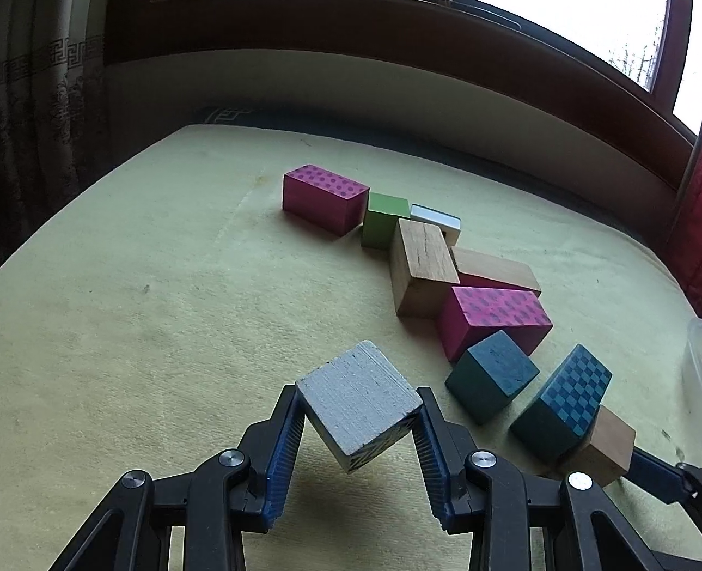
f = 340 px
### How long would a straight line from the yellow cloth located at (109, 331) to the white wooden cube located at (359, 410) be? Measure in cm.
14.1 cm

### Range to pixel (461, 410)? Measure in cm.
14.6 cm

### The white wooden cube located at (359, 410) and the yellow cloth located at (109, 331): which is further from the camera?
the yellow cloth

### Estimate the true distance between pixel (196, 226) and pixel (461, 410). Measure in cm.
21.0 cm

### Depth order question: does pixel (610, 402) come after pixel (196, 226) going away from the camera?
no

